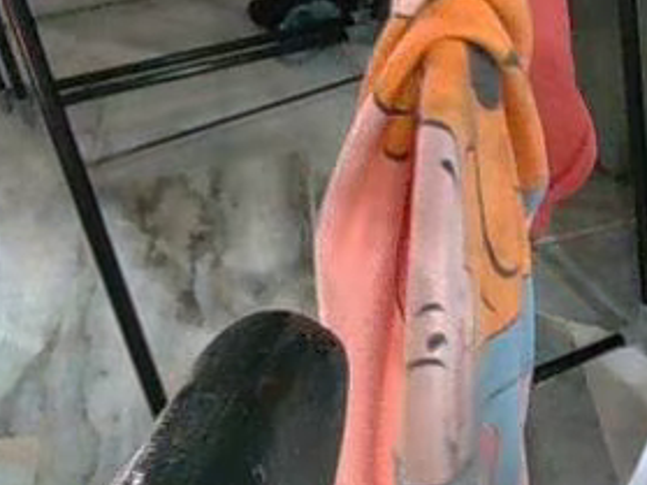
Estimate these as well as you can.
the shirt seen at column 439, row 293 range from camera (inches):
8.6
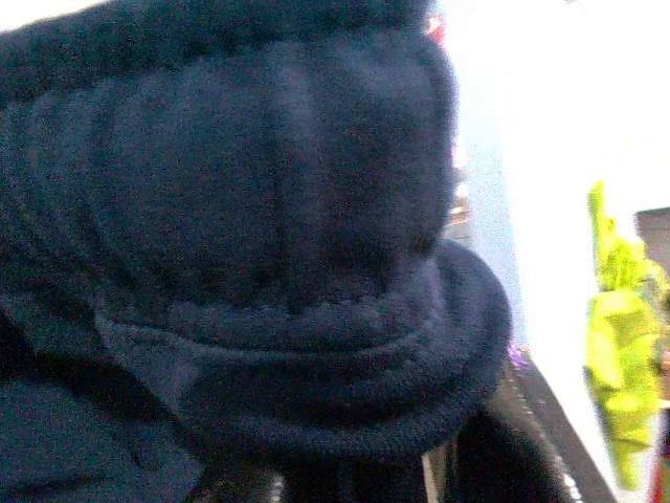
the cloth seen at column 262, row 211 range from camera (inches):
2.3
